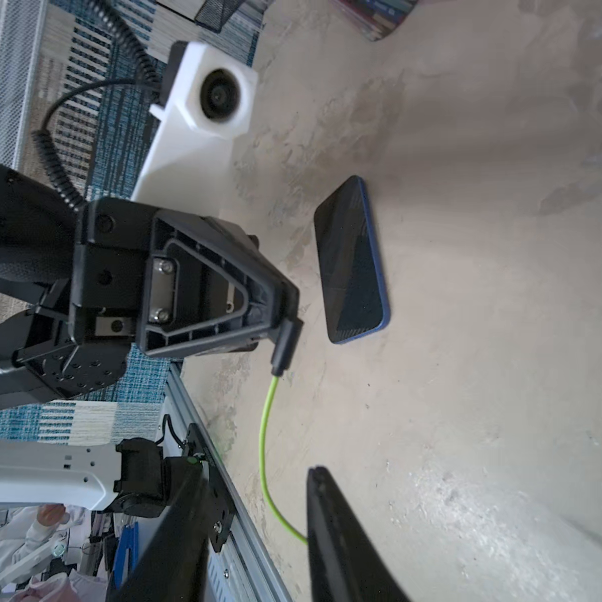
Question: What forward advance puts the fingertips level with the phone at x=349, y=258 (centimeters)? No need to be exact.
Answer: 25

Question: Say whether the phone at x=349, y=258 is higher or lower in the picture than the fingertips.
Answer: higher

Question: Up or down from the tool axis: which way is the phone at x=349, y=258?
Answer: down

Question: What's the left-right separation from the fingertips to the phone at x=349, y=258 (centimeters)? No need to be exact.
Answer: 9 to the right

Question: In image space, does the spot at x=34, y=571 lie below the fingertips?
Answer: yes

